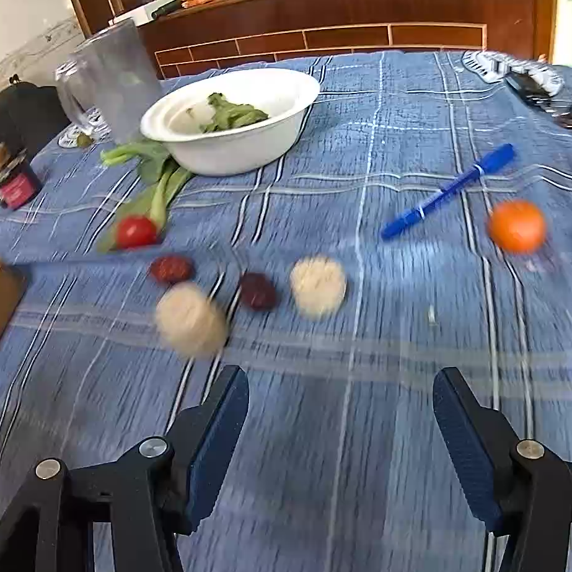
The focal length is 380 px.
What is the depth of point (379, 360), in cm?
17.7
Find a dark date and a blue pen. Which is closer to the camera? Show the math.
Dark date: pixel (258, 291), depth: about 20.2 cm
Blue pen: pixel (465, 180), depth: about 24.7 cm
Depths: 20.2 < 24.7
Closer: dark date
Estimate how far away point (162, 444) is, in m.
0.073
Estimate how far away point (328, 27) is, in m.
0.714
